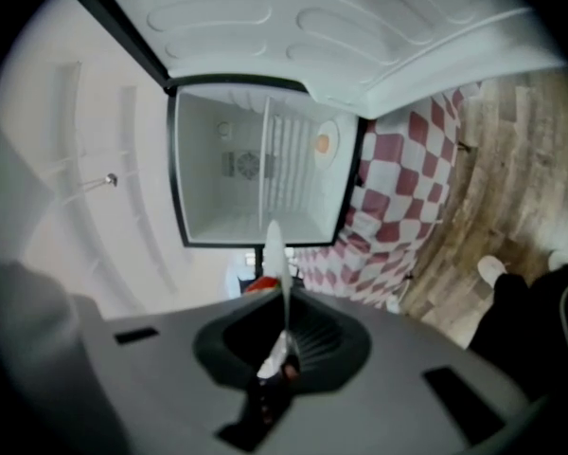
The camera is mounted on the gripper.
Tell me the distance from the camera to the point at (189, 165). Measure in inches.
12.0 in.

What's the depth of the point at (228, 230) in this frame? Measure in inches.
16.0 in.

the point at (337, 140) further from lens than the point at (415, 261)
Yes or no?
No.

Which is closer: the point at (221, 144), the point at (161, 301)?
The point at (221, 144).

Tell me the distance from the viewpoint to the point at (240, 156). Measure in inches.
17.8 in.

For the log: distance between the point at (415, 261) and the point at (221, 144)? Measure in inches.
35.0 in.

